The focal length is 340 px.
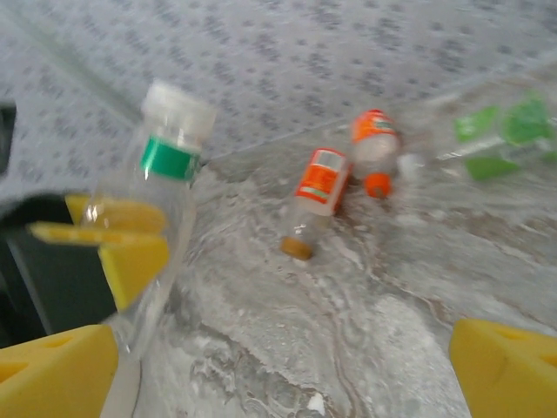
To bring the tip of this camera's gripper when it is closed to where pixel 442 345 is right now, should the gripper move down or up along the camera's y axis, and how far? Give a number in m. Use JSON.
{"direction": "down", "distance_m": 0.084}

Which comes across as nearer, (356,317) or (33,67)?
(356,317)

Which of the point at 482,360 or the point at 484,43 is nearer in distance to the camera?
the point at 482,360

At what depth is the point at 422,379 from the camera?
29.1 cm

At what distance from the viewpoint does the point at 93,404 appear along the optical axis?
0.275 ft

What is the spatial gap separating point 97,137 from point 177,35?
1.098ft

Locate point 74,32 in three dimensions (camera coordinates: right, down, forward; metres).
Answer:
(-0.401, -0.345, 0.657)

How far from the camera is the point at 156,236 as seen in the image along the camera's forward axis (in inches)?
7.46

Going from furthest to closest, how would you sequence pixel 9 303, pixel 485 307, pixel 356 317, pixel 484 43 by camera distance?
pixel 484 43 → pixel 356 317 → pixel 485 307 → pixel 9 303

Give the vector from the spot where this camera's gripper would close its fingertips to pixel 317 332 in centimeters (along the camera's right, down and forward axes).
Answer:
(4.2, 10.4, 29.2)

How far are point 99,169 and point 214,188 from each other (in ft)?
0.87

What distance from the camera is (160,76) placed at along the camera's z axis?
0.68m

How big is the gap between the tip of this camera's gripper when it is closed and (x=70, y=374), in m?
0.05

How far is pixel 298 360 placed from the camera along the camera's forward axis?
1.251 ft

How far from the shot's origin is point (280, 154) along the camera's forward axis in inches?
26.02

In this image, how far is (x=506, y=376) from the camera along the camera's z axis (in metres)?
0.07

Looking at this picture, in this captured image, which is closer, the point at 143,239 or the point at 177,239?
the point at 143,239

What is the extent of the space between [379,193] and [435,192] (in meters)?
0.06

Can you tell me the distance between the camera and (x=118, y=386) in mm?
518

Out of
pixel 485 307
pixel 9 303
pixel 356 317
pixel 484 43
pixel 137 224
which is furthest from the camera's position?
pixel 484 43

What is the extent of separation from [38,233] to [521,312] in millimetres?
336

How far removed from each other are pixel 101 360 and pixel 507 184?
1.232ft

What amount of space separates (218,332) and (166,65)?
49.7 cm

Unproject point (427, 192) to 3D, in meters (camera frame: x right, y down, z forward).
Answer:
(0.172, -0.020, 0.393)

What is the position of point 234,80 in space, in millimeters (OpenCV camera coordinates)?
(-83, -236, 621)

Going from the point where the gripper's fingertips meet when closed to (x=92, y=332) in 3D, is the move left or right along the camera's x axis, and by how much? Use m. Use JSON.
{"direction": "left", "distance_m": 0.048}

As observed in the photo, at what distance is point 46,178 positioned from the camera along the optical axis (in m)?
0.69
